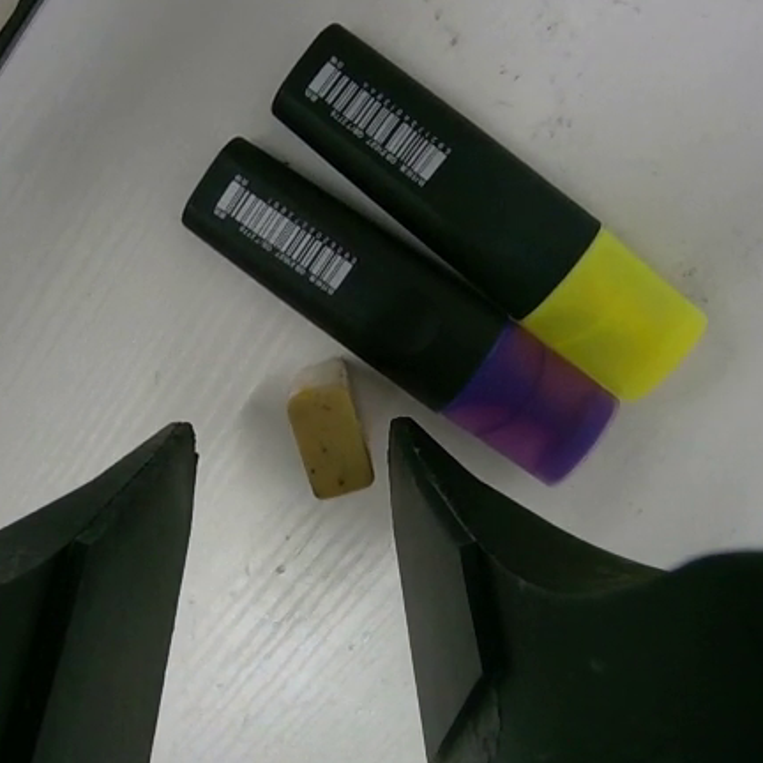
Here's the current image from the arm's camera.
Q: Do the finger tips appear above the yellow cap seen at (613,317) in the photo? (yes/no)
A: no
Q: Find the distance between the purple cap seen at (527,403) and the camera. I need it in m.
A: 0.153 meters
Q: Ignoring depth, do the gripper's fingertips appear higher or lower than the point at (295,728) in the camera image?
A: higher
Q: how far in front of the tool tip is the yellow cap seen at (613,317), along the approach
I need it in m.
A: 0.020 meters
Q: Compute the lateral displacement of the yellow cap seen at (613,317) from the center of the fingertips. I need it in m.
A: right by 0.069 meters
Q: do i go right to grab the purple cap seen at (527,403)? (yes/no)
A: yes
